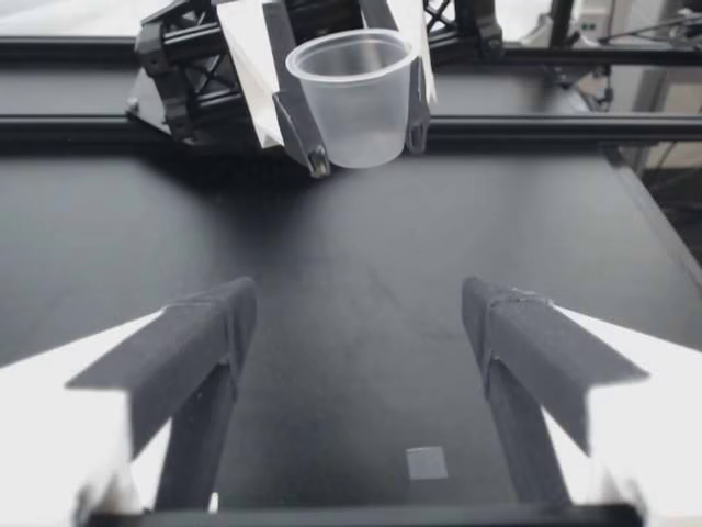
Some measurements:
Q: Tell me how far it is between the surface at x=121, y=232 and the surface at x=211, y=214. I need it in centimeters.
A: approximately 6.2 cm
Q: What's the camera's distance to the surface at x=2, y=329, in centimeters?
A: approximately 40.8 cm
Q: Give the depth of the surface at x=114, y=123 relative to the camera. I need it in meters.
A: approximately 0.573 m
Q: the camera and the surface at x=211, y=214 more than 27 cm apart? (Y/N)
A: Y
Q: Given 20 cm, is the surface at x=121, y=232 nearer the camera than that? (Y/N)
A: N
